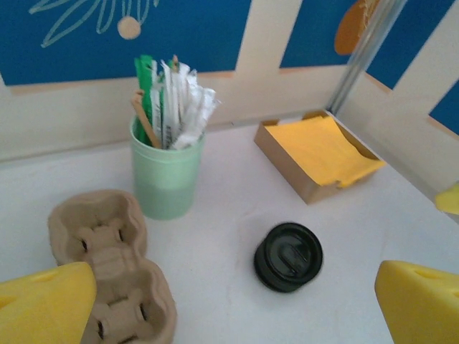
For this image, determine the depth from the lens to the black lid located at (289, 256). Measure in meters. about 0.418 m
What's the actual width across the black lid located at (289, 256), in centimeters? about 10.3 cm
